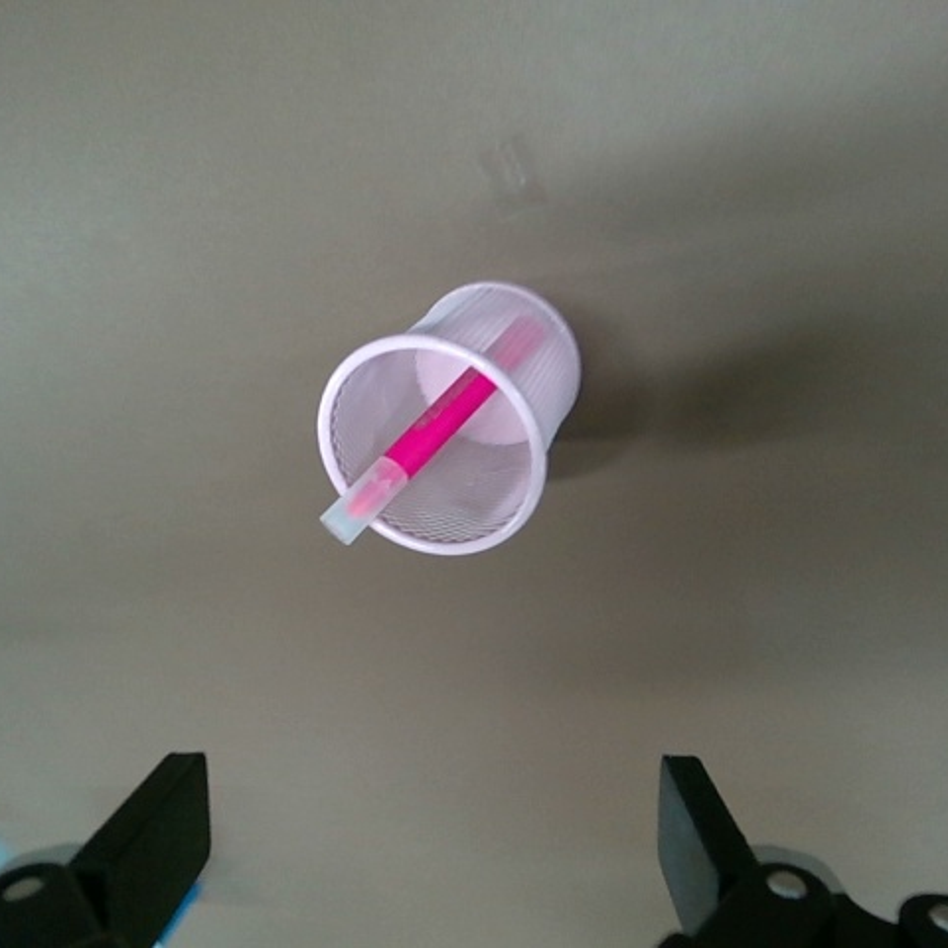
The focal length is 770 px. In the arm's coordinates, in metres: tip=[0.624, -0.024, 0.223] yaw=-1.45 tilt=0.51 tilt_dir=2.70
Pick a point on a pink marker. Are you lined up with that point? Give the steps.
Pink marker: pixel (386, 478)
Spot straight below the gripper: (602, 381)
Offset right in the picture: about -0.071 m
Offset up in the picture: about -0.012 m
Picture right, in the arm's axes = (cos(yaw), sin(yaw)) = (cos(-1.45), sin(-1.45)) = (0.121, -0.993)
Picture up, in the arm's axes = (-sin(yaw), cos(yaw)) = (0.993, 0.121)
Move = offset right * picture right + offset up * picture up = -0.071 * (0.121, -0.993) + (-0.012) * (0.993, 0.121) = (-0.021, 0.069) m
Target = tip + move = (0.624, -0.024) + (-0.021, 0.069) = (0.603, 0.045) m
Length of the move = sqrt((-0.021)^2 + 0.069^2) = 0.072 m
Lined up (within 0.02 m)? 0.072 >= 0.02, so no
